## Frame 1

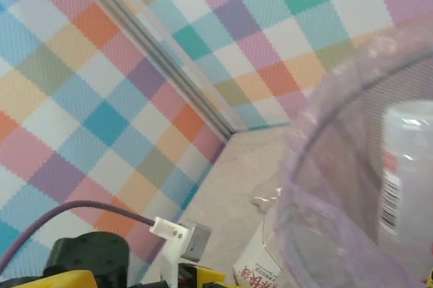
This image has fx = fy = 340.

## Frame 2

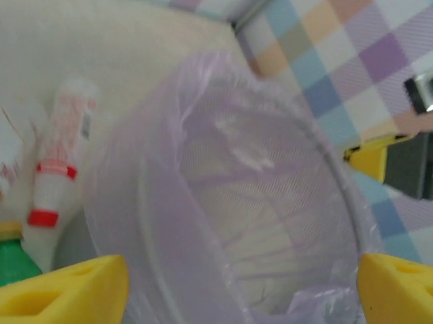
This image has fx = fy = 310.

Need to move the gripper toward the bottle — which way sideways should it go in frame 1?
right
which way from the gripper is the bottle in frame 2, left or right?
left
